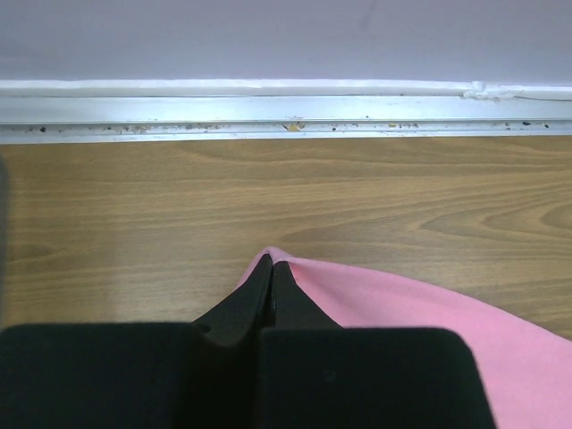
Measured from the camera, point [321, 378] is 0.031 meters away.
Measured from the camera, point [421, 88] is 0.271 meters away.
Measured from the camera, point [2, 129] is 0.239 meters away.
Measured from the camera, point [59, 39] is 0.210 meters away.
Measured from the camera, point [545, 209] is 0.255 meters away.
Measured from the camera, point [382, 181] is 0.250 meters away.
